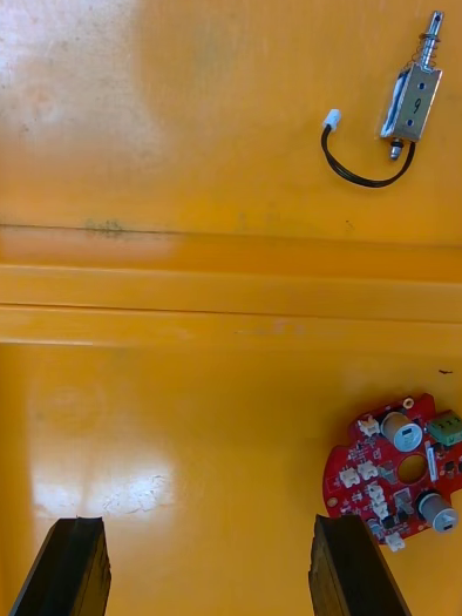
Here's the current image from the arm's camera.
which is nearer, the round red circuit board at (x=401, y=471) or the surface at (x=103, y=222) The surface at (x=103, y=222).
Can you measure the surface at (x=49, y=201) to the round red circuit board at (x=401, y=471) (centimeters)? Approximately 23.9 centimeters.
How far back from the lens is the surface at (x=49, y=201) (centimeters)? Approximately 21.4 centimeters.
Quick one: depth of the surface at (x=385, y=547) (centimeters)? Approximately 28.7 centimeters.
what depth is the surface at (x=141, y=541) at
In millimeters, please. Approximately 272 millimeters.
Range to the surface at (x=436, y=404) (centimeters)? Approximately 26.1 centimeters.
